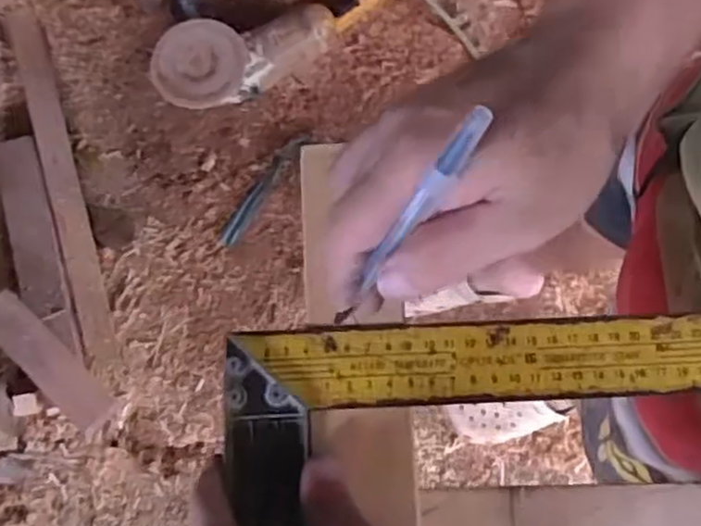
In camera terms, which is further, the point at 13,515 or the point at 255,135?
the point at 255,135

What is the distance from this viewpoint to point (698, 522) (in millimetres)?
396

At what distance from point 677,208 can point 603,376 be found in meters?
0.188

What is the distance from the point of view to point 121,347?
1.305 meters

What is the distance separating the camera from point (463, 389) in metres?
0.346

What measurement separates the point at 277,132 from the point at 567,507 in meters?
1.098

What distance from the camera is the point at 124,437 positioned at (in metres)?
1.266

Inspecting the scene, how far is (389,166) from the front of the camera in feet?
0.923

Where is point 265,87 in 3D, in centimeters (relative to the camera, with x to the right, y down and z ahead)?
(-16.6, -34.2, 139.7)

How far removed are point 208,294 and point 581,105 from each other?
44.06 inches

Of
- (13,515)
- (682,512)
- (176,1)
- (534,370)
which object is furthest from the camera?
(176,1)

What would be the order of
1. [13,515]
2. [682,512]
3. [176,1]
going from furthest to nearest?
[176,1] > [13,515] > [682,512]

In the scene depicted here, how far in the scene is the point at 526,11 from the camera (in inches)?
56.43

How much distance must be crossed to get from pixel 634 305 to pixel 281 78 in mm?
978

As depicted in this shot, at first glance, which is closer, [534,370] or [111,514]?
[534,370]

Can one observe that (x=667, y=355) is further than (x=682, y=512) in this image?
No

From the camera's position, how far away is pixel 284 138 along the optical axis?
1.386 meters

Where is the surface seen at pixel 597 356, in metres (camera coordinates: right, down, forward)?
(0.120, 0.046, 0.350)

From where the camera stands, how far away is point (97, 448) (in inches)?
49.58

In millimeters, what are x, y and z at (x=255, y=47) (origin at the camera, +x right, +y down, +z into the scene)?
(-177, -400, 1331)

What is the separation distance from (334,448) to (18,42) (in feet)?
4.471

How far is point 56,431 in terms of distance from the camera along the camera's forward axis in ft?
4.118

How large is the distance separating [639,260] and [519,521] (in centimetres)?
27.4
